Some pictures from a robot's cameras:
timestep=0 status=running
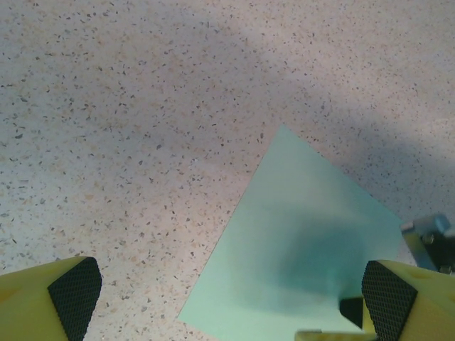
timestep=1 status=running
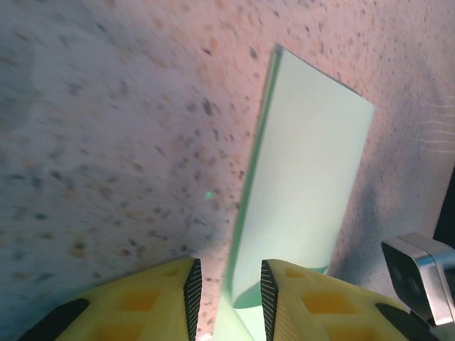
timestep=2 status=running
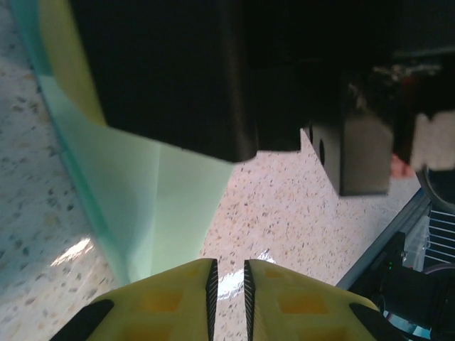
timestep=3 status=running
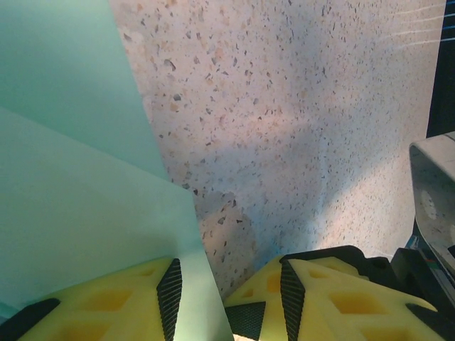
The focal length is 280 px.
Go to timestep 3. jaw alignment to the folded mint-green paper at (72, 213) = left by 0.04 m, up by 0.03 m
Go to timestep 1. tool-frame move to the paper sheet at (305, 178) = right by 0.04 m, up by 0.01 m, forward by 0.05 m
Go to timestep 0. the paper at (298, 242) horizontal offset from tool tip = right by 0.06 m
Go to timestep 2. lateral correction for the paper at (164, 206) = left
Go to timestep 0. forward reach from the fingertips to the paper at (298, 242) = 0.13 m
